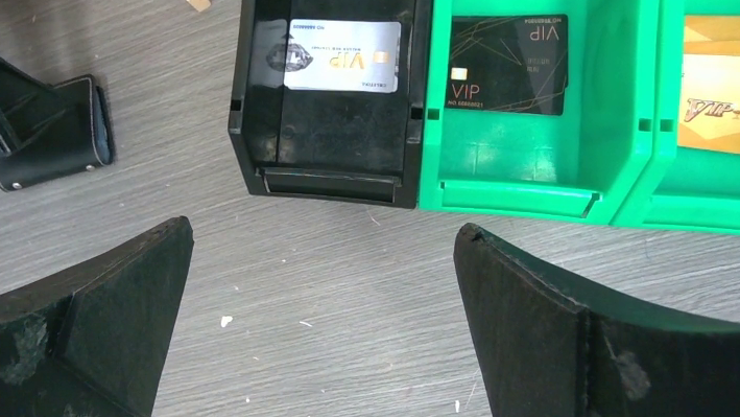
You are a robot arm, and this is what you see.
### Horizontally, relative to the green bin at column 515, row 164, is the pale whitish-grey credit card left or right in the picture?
Left

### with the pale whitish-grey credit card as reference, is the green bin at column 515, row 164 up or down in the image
Down

